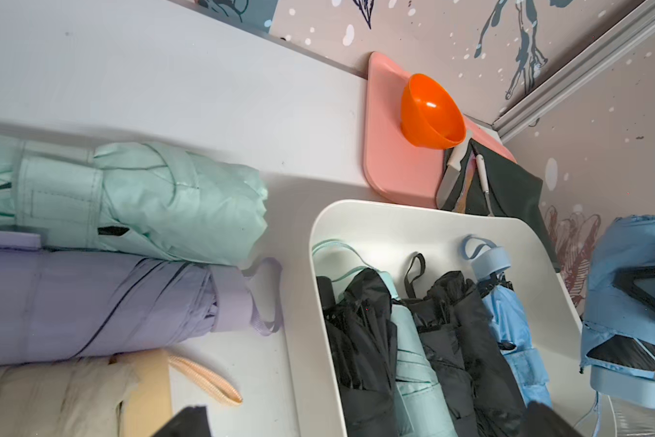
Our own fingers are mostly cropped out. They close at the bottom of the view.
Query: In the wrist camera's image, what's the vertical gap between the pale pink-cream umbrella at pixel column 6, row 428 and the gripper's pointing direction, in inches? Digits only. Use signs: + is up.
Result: -1.7
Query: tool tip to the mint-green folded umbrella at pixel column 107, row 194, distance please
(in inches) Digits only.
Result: 6.9
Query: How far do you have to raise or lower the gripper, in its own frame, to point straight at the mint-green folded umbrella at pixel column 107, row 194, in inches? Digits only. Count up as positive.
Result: 1.0
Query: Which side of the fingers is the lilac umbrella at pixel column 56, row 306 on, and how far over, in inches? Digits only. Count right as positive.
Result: -5.7
